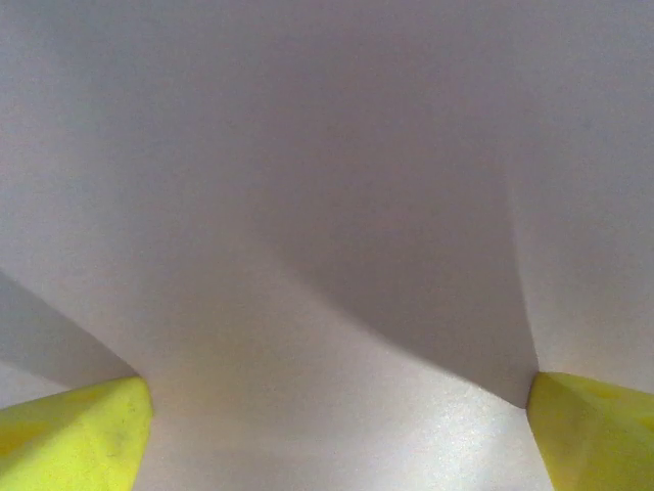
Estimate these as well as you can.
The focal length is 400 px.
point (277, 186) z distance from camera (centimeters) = 7
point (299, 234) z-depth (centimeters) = 8
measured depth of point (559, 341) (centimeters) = 9
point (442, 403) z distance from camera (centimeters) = 9
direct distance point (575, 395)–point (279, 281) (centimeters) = 6
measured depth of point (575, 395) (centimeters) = 8
